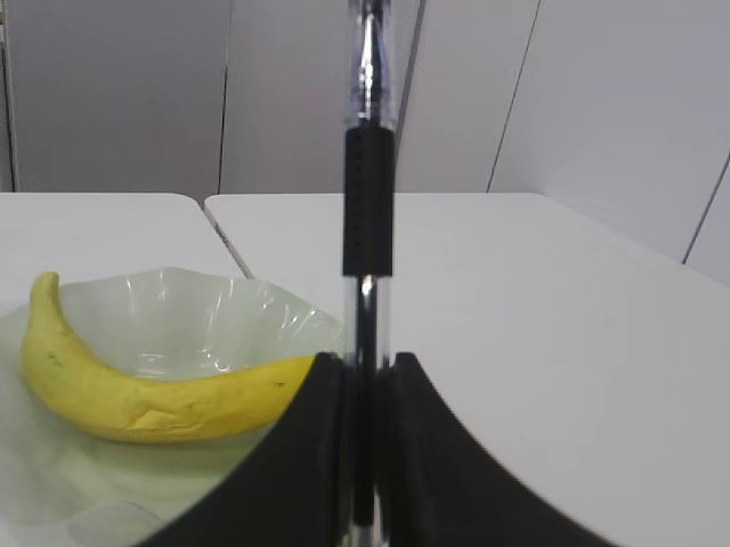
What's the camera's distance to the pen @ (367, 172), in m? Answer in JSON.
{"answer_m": 0.108}
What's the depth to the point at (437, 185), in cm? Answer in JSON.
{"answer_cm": 133.9}
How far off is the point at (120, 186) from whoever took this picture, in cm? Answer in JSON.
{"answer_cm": 122.2}
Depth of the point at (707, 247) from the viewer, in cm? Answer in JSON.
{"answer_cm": 77.6}
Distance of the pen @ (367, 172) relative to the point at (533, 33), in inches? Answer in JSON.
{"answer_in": 41.8}
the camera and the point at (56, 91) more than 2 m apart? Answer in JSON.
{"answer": false}
